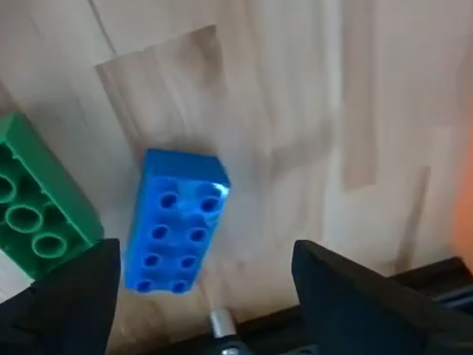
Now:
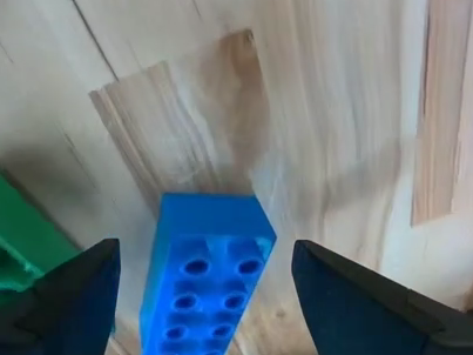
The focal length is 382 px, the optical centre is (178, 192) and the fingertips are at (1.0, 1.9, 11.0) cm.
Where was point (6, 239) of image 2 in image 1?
[30, 168]
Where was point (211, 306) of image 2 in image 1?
[180, 240]
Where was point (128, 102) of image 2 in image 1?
[123, 75]
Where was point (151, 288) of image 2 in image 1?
[135, 224]
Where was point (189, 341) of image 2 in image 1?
[162, 271]
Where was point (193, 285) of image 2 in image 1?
[167, 219]
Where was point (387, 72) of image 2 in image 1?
[316, 66]
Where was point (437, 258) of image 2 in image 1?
[366, 224]
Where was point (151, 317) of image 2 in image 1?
[134, 249]
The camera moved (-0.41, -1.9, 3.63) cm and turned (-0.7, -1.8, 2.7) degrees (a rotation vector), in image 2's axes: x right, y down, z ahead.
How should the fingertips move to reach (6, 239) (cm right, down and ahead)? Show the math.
In image 1: (30, 168)
Lens distortion: small
Corrected for the turn = (30, 168) rotated by (0.7, 1.8, -2.7) degrees = (42, 170)
Parallax in y = 170 − 239 = -69 px
Pixels from centre = 170 − 192 = -22 px
Depth = (focal length × move down − pixels from centre × move ahead) / parallax = (382 × (-1.9) − (-22) × 3.63) / (-69) = (-725.8 − (-79.86)) / (-69) = -645.94 / (-69) = 9.4 cm
Right of the camera = (x − centre x) × depth / focal length = (6 − 178) × 9.4 / 382 = -4.2 cm
Down from the camera = (y − centre y) × depth / focal length = (239 − 192) × 9.4 / 382 = 1.2 cm
From the fingertips = (right, down, depth) − fingertips = (-4.2, 1.2, 9.4) − (1.0, 1.9, 11.0) = (-5.2, -0.7, -1.6) cm
Between the fingers? no
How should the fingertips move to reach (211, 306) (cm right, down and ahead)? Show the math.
In image 1: (180, 240)
Lens distortion: small
Corrected for the turn = (180, 240) rotated by (0.7, 1.8, -2.7) degrees = (194, 235)
Parallax in y = 235 − 306 = -71 px
Pixels from centre = 235 − 192 = 43 px
Depth = (focal length × move down − pixels from centre × move ahead) / parallax = (382 × (-1.9) − 43 × 3.63) / (-71) = (-725.8 − 156.09) / (-71) = -881.89 / (-71) = 12.4 cm
Right of the camera = (x − centre x) × depth / focal length = (211 − 178) × 12.4 / 382 = 1.1 cm
Down from the camera = (y − centre y) × depth / focal length = (306 − 192) × 12.4 / 382 = 3.7 cm
From the fingertips = (right, down, depth) − fingertips = (1.1, 3.7, 12.4) − (1.0, 1.9, 11.0) = (0.1, 1.8, 1.4) cm
Between the fingers? no
